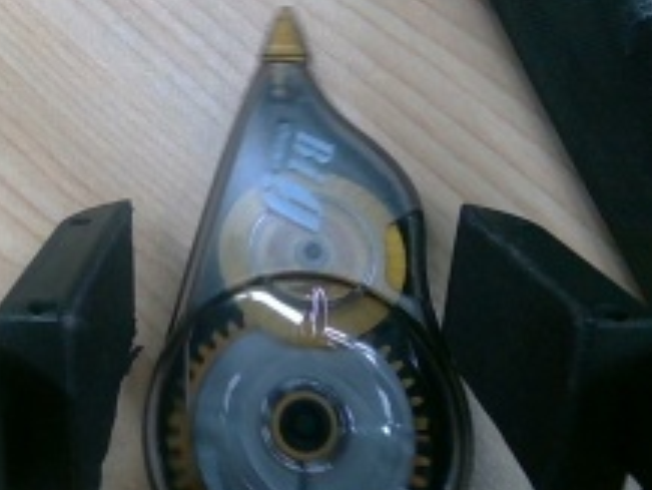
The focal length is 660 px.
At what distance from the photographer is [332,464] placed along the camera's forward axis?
78 mm

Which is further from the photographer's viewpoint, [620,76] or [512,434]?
[620,76]

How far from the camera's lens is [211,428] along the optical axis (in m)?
0.08

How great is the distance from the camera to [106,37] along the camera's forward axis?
132mm

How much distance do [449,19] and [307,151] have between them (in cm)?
7.0

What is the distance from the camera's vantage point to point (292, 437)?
7.8 centimetres

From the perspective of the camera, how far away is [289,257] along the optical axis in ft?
0.29

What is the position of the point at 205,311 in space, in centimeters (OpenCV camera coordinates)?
(-1.6, 0.8, 8.3)

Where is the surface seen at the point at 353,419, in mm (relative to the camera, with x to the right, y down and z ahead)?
(3, 21, 79)

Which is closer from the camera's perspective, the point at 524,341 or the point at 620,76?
the point at 524,341

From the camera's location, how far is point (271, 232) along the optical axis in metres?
0.09

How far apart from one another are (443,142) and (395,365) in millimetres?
67

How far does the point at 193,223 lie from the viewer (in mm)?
121

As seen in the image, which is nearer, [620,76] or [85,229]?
[85,229]

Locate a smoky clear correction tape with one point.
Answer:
(304, 377)

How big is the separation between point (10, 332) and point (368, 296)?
0.04 m

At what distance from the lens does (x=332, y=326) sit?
82mm

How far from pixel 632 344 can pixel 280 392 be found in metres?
0.04
